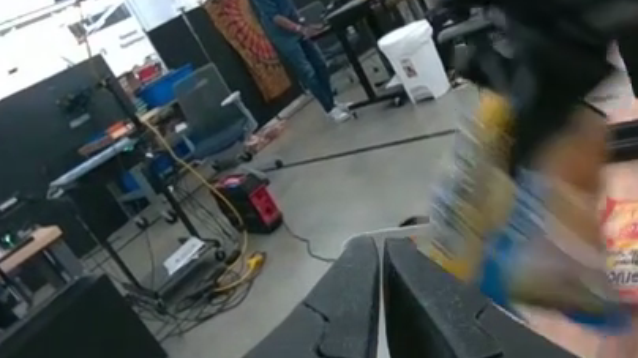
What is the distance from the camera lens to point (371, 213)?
9.504 ft

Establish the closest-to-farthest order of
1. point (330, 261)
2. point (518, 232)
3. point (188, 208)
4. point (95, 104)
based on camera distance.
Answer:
point (518, 232) → point (330, 261) → point (95, 104) → point (188, 208)

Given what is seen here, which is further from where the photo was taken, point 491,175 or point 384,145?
point 384,145

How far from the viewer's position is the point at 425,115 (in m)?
3.886

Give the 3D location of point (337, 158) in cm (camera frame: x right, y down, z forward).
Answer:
(14.6, -16.2, 403.0)

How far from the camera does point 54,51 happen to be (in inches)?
169.70

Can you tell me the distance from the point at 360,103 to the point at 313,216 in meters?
1.859

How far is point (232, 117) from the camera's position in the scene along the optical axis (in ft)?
14.127

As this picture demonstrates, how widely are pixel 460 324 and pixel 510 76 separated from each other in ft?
0.847

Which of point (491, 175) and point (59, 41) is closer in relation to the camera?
point (491, 175)

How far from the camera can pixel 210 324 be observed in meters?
2.685

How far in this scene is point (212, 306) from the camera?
2.841 m

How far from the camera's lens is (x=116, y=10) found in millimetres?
4618

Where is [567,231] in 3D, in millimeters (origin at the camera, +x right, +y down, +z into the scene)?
(135, 28, 274)

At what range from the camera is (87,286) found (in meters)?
2.321

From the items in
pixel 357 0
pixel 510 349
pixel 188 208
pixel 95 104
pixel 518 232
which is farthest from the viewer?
pixel 357 0

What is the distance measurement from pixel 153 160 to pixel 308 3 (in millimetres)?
2243

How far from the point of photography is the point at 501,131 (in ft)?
0.951

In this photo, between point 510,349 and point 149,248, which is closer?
point 510,349

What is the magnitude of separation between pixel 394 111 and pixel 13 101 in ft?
9.203

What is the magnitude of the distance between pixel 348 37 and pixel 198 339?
3.007 metres

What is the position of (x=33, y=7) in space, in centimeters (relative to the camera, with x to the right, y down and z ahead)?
(-232.8, -140.8, 419.2)

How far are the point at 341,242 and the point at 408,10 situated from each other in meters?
2.707
